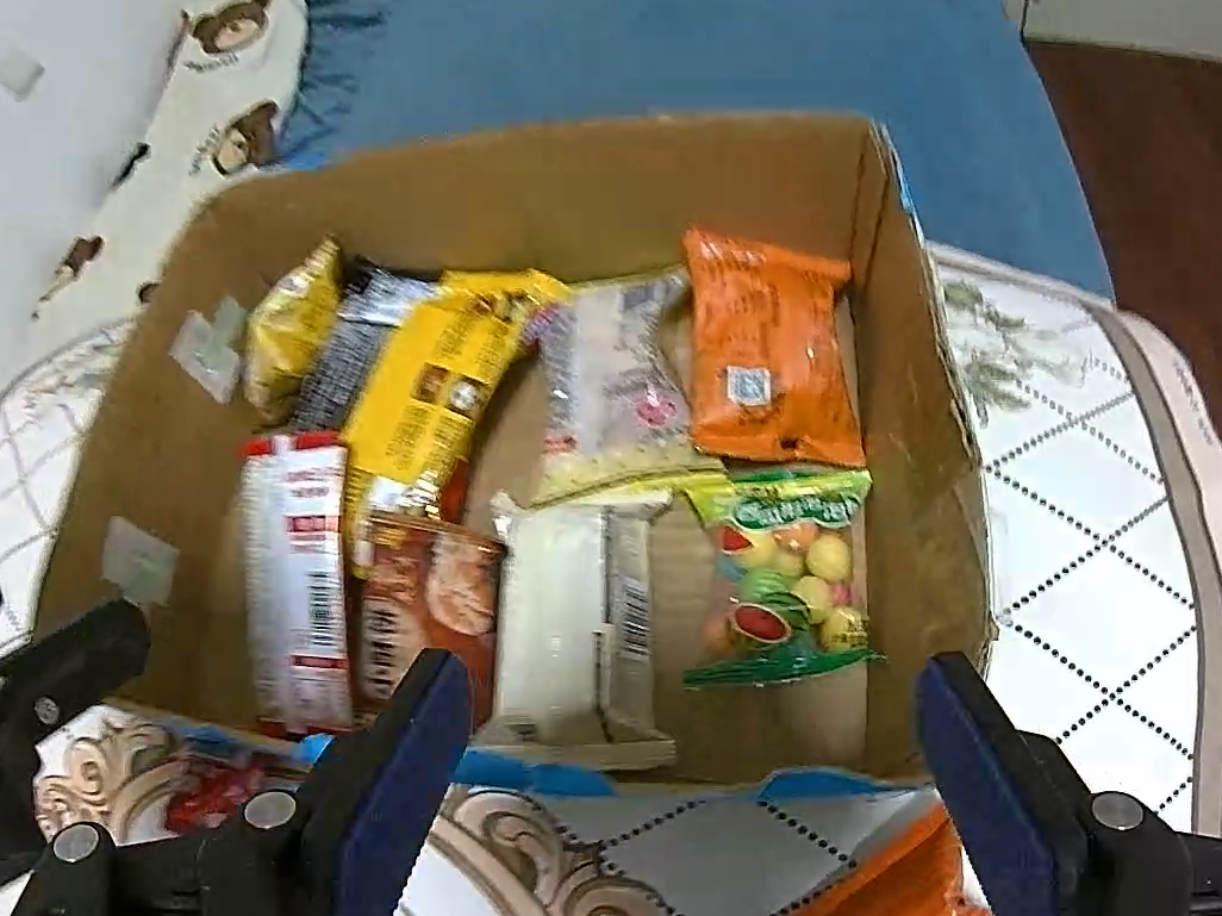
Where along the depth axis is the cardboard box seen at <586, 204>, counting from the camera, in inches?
12.3
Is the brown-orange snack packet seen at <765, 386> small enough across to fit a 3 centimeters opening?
No.
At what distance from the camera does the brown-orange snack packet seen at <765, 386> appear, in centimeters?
29.0
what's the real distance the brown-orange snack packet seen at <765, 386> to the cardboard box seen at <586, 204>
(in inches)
4.5
